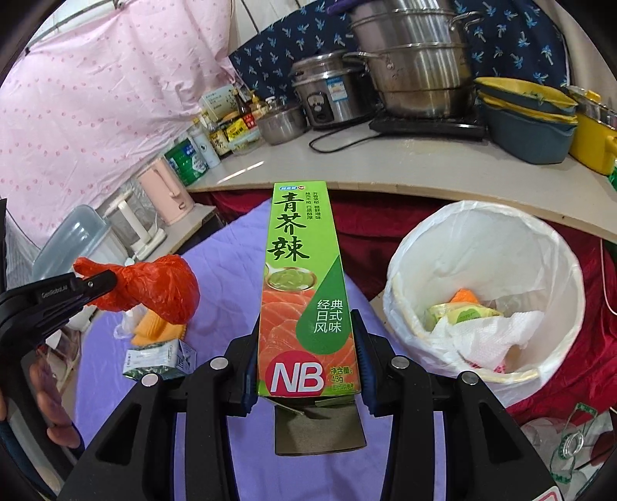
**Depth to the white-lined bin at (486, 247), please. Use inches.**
11.6 inches

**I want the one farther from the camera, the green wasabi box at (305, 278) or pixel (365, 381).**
the green wasabi box at (305, 278)

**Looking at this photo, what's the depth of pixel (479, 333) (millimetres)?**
249 millimetres

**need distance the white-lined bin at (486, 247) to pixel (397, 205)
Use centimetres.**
21.5 centimetres

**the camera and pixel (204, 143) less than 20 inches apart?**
no

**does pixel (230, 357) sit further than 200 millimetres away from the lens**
no

